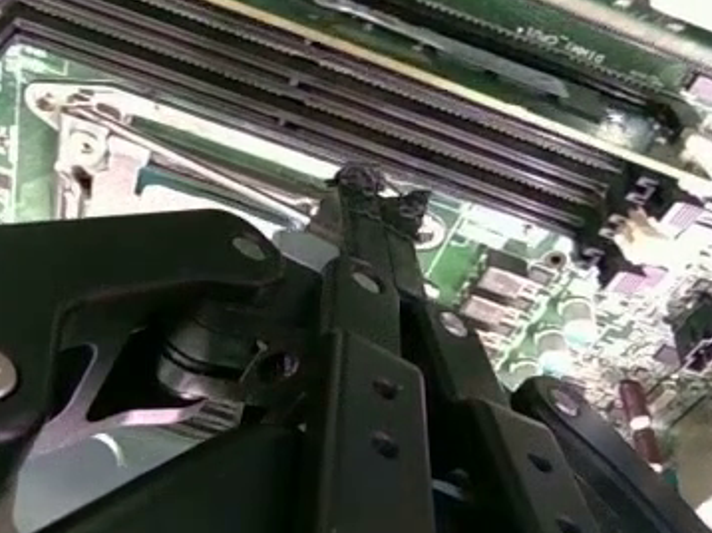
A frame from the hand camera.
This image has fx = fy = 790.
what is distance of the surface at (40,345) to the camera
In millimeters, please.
76 mm
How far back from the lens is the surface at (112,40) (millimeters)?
166 mm
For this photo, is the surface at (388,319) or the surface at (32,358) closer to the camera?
The surface at (32,358)
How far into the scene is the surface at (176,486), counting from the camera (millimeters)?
73 mm
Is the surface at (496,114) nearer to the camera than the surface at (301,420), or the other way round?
The surface at (301,420)
